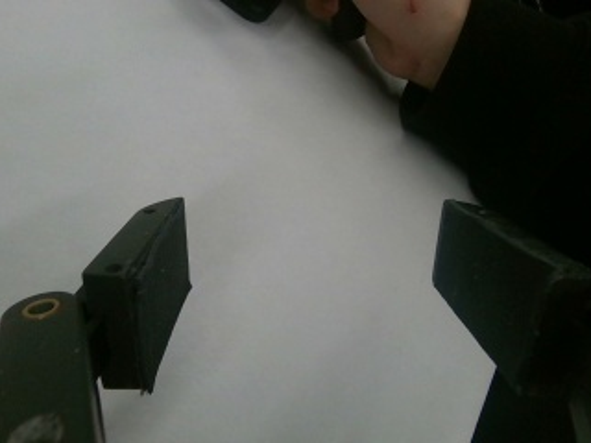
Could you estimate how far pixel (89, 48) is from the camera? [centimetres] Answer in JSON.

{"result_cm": 17.8}

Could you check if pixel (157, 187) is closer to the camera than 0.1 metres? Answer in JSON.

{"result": false}

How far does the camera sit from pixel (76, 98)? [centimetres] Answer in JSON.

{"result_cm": 16.4}

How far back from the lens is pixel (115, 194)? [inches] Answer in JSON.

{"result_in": 6.1}

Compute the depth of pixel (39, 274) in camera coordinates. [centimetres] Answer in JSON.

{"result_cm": 12.9}

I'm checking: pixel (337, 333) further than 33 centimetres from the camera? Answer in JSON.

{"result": false}

